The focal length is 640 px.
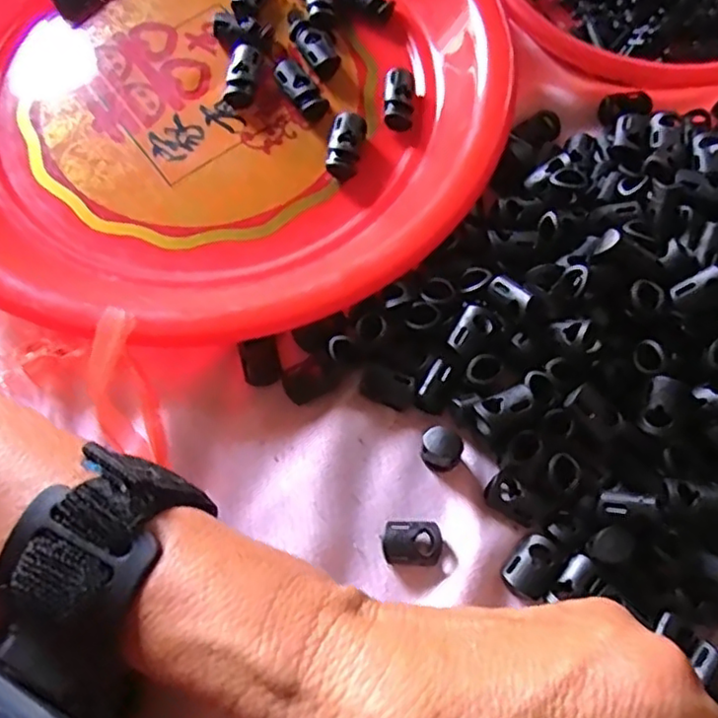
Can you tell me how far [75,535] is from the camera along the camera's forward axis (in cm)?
15.8

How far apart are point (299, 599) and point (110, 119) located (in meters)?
0.227

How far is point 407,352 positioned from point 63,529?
0.128m

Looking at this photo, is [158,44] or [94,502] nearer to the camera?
[94,502]

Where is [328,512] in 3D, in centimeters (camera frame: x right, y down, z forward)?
(-1.0, 5.3, 22.2)

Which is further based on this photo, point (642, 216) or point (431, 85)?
point (431, 85)

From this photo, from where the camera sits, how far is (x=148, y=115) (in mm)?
282

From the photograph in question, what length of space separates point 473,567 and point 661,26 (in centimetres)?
26.0

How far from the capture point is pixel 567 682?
14.1 cm

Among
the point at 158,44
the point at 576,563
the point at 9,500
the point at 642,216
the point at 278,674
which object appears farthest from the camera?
the point at 158,44

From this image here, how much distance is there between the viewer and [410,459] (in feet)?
0.768

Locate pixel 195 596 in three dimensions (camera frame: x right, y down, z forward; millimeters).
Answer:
(-39, 57, 153)

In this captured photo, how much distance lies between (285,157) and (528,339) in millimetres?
131

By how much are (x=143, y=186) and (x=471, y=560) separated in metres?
0.198

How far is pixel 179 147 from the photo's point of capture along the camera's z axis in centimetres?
27.7

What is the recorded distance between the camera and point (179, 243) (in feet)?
0.861

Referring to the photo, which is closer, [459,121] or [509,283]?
[509,283]

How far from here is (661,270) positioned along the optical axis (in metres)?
0.228

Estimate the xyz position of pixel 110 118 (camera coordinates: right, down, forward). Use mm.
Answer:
(-109, -106, 282)

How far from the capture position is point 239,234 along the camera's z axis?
0.265 metres

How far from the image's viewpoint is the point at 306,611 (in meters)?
0.155

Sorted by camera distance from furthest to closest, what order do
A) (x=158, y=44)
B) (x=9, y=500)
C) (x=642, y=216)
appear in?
(x=158, y=44)
(x=642, y=216)
(x=9, y=500)

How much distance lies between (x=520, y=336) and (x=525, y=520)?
0.065m
